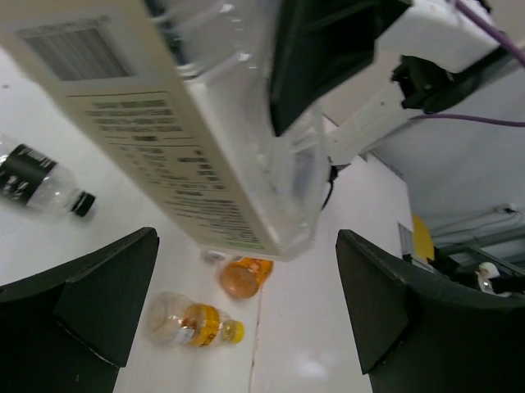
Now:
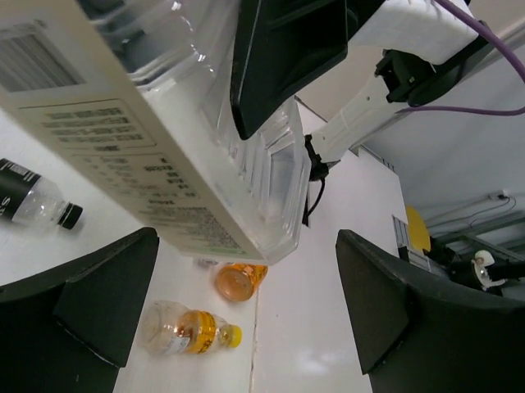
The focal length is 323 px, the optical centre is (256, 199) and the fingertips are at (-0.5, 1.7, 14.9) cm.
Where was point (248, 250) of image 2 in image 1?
[266, 245]
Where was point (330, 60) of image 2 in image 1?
[356, 65]
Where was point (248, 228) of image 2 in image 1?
[270, 224]
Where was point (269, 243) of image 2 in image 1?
[287, 240]
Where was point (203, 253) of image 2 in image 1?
[219, 246]
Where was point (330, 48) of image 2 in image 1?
[357, 54]
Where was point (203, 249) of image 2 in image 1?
[221, 242]
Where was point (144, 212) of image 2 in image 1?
[170, 202]
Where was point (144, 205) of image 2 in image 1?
[171, 195]
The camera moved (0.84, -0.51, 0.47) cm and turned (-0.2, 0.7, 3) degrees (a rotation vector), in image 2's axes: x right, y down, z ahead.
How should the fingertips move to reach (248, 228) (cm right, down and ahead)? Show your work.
Same point in image 1: (270, 224)
Lens distortion: small
Without the rotation = (270, 224) rotated by (0.2, -0.7, -3) degrees = (267, 222)
Disparity in x = 267 - 248 = 19 px
Pixels from centre = 267 - 256 = 11 px
Depth = (focal length × move right - pixels from centre × move ahead) / disparity = (323 × 0.84 - 11 × 0.47) / 19 = (271.32 - 5.17) / 19 = 266.15 / 19 = 14.0 cm
Right of the camera = (x - centre x) × depth / focal length = (248 - 256) × 14.0 / 323 = -0.3 cm
Down from the camera = (y - centre y) × depth / focal length = (228 - 199) × 14.0 / 323 = 1.3 cm
From the fingertips = (right, down, depth) - fingertips = (-0.3, 1.3, 14.0) - (-0.5, 1.7, 14.9) = (0.2, -0.4, -0.9) cm
Is that point where the fingertips would close? yes
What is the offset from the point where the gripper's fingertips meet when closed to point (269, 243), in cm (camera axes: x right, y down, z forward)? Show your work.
Same point in image 1: (287, 240)
Lens distortion: small
Without the rotation = (287, 240) rotated by (0.2, -0.7, -3) degrees = (285, 237)
Disparity in x = 285 - 269 = 16 px
Pixels from centre = 285 - 256 = 29 px
Depth = (focal length × move right - pixels from centre × move ahead) / disparity = (323 × 0.84 - 29 × 0.47) / 16 = (271.32 - 13.63) / 16 = 257.69 / 16 = 16.1 cm
Right of the camera = (x - centre x) × depth / focal length = (269 - 256) × 16.1 / 323 = 0.6 cm
Down from the camera = (y - centre y) × depth / focal length = (243 - 199) × 16.1 / 323 = 2.2 cm
From the fingertips = (right, down, depth) - fingertips = (0.6, 2.2, 16.1) - (-0.5, 1.7, 14.9) = (1.1, 0.5, 1.2) cm
Is that point where the fingertips would close? maybe
